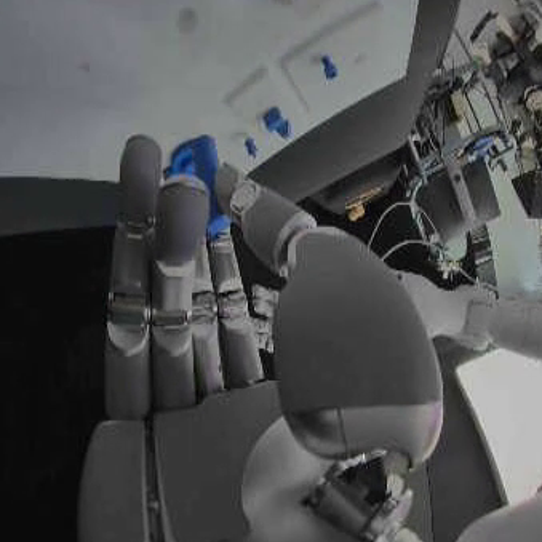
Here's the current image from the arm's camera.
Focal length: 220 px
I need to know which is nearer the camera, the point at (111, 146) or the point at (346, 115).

the point at (111, 146)

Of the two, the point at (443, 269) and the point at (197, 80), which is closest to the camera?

the point at (197, 80)

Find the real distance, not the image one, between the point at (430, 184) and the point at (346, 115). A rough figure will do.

about 1182 millimetres

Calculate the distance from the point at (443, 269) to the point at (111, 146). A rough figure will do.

about 2606 millimetres

